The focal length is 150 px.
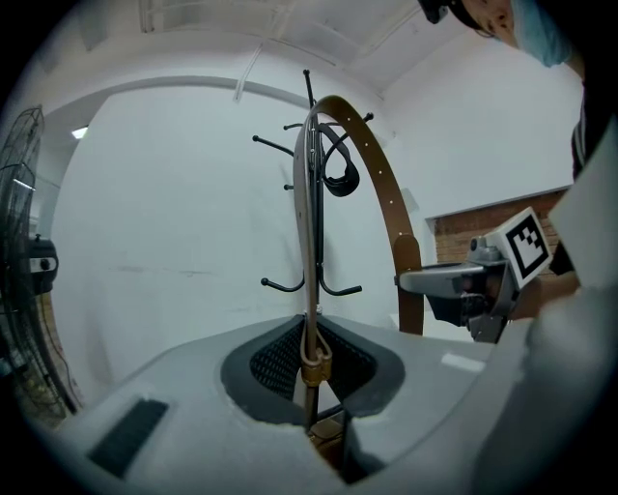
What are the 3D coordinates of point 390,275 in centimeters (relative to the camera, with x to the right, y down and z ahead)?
(58.1, 20.9, 96.0)

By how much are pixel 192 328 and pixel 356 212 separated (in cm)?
102.5

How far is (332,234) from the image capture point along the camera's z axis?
0.77 meters

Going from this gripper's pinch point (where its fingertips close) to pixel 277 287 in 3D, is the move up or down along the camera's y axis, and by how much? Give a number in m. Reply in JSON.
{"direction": "down", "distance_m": 0.061}

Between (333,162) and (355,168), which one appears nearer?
(355,168)

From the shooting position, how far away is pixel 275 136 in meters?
0.68

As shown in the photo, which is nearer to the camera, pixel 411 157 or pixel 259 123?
pixel 259 123

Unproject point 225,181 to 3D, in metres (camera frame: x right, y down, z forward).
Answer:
(-0.369, -0.285, 0.559)

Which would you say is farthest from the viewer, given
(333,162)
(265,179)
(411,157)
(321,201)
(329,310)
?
(411,157)

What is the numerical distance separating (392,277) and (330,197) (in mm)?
722

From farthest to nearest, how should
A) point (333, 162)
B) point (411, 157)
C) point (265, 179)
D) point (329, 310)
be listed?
point (411, 157) → point (333, 162) → point (329, 310) → point (265, 179)

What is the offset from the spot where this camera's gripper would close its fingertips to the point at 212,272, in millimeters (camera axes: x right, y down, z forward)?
(-390, 50, 400)

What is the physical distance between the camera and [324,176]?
42.0 centimetres

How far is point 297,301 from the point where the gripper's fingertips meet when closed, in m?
0.58

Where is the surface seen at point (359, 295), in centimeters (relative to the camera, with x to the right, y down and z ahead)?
(29.6, 29.3, 81.4)

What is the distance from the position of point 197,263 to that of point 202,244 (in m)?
0.08

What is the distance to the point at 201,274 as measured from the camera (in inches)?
19.27

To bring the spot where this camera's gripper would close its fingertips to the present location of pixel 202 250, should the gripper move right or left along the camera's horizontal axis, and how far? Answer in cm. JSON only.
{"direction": "left", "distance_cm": 43.1}

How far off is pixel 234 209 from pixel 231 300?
1.236ft

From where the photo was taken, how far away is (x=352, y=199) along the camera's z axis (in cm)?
86.9

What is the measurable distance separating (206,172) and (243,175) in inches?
6.71

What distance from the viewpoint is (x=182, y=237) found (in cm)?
46.9

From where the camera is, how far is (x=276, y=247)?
2.085 ft

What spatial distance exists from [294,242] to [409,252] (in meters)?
0.55

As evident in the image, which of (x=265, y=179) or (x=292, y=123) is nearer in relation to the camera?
(x=265, y=179)

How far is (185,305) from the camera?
0.45 meters

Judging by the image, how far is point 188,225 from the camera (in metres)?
0.48
